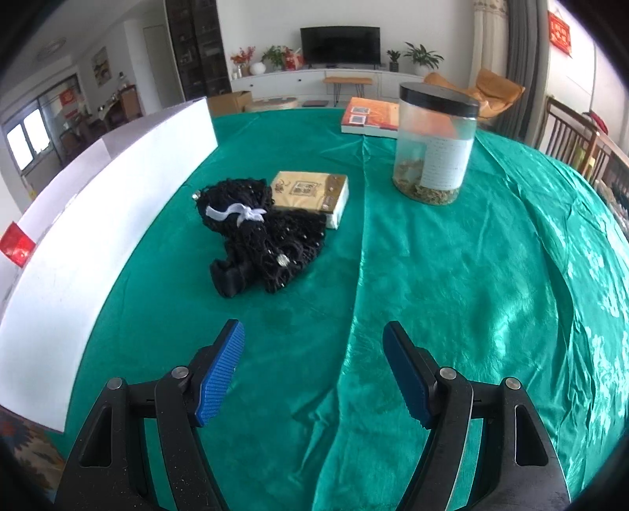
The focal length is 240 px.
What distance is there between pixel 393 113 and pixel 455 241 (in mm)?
307

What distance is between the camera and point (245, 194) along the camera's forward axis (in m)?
0.186

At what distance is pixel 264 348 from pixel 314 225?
0.098 m

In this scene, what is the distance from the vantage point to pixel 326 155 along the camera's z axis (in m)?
0.311

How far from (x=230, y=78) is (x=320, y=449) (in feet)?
10.812

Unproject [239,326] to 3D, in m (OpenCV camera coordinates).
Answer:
(-0.034, 0.031, 0.109)

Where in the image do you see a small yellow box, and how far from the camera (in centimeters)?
(311,193), 21.1 centimeters

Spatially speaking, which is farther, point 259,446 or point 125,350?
point 125,350

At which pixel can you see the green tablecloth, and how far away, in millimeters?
(452, 275), 172 millimeters

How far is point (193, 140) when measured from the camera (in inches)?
12.18

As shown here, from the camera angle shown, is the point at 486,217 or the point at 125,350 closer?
the point at 125,350

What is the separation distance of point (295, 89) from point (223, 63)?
104.0cm

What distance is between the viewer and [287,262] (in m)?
0.166

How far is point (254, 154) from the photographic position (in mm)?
334

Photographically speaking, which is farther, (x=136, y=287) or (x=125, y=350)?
(x=136, y=287)

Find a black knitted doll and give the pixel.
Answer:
(260,240)

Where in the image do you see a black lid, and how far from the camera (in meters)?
[439, 101], 0.152 meters

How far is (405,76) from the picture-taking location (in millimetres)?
1849

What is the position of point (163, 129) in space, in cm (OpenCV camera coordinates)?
(-19.1, -16.9, 23.8)

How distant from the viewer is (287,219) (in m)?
0.185

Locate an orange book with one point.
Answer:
(370, 118)

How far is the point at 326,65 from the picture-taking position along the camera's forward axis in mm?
2064
